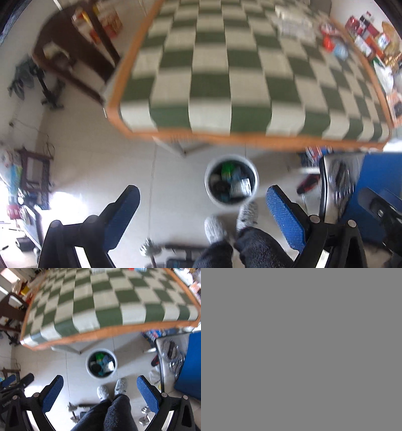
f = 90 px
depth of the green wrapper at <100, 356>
roughly 76.8cm
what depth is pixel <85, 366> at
roughly 100.6cm
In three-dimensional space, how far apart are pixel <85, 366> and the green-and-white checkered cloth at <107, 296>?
roughly 85.9cm
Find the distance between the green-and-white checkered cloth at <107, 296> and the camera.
roughly 26.5cm
